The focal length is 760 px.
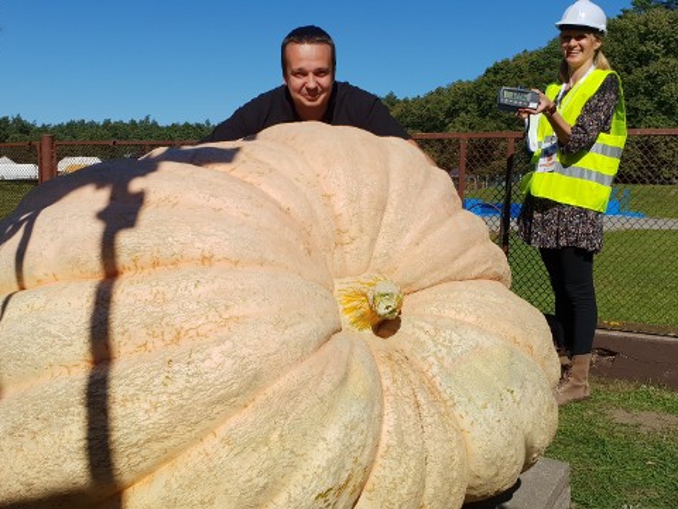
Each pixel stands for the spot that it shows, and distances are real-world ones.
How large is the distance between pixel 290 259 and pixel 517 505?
158 cm

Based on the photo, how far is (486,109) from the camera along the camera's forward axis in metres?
65.8

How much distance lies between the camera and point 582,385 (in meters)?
4.96

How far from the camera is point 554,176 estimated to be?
463 cm

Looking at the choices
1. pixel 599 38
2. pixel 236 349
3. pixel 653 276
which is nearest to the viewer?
pixel 236 349

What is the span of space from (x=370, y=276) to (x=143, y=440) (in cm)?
91

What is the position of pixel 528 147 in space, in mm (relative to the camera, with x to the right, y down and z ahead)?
(1224, -687, 4845)

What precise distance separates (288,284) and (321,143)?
72 cm

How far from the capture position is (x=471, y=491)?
2451 mm

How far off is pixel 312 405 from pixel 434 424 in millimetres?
426

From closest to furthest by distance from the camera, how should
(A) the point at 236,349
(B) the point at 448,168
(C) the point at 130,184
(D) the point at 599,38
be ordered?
(A) the point at 236,349 < (C) the point at 130,184 < (D) the point at 599,38 < (B) the point at 448,168

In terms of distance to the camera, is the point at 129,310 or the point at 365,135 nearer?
the point at 129,310

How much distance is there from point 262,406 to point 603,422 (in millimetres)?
3355

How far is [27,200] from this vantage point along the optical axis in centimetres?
267

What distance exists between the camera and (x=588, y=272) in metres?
4.69

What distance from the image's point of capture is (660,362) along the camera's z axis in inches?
210

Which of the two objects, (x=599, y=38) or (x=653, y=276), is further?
(x=653, y=276)

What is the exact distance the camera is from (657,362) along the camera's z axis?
5.35 metres

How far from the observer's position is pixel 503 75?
6649cm

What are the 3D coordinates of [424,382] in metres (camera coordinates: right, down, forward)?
(0.27, 0.40, 2.34)

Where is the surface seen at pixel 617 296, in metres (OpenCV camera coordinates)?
(3.53, 0.53, 9.50)

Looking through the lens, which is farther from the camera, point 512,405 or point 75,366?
point 512,405

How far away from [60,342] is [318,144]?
1127 mm
